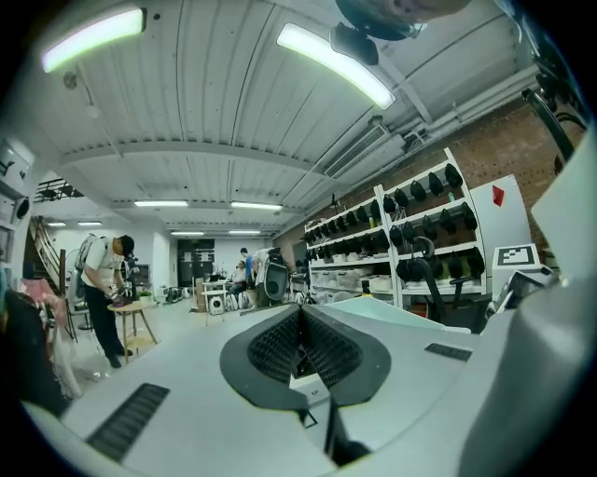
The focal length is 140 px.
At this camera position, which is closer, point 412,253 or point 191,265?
point 412,253

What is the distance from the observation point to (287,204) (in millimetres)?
4618

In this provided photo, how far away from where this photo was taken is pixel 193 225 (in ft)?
15.846

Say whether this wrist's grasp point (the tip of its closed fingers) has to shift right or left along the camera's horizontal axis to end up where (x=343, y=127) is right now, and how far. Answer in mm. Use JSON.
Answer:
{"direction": "right", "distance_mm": 696}

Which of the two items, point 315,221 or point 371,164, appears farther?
point 315,221

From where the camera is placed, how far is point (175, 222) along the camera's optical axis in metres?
4.435

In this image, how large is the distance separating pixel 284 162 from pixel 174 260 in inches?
236.02

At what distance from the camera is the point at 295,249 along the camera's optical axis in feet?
15.778

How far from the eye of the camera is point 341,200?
3.483 meters

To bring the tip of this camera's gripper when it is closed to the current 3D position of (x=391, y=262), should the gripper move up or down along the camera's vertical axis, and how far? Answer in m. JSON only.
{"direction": "down", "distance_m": 0.279}

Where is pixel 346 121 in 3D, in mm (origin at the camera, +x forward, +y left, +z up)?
(1735, -721, 1775)

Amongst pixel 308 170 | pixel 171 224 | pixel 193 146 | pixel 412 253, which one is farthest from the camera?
pixel 171 224

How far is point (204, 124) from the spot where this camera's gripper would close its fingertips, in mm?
2503

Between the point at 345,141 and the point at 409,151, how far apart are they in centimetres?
113.1

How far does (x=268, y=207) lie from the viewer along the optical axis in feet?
11.731

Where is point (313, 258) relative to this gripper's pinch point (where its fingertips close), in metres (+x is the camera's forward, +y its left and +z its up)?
(3.262, -0.348, -0.452)

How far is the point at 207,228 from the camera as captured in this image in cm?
503.7

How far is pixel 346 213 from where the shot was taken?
7.944 ft

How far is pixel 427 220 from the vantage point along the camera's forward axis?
1.268 m

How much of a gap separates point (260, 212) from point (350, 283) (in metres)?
3.842

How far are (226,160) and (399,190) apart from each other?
2.876m

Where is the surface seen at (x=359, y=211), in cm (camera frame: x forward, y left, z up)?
(210.7, -95.2, 42.2)

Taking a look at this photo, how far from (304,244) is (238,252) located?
298.8 centimetres

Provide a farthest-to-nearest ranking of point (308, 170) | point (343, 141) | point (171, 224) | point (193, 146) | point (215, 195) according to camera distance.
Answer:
point (171, 224)
point (215, 195)
point (308, 170)
point (343, 141)
point (193, 146)

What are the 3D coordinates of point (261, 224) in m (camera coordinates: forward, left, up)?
(5.662, 1.536, 0.522)

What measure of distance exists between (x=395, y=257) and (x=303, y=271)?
3.348 meters

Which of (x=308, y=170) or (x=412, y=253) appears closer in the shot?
(x=412, y=253)
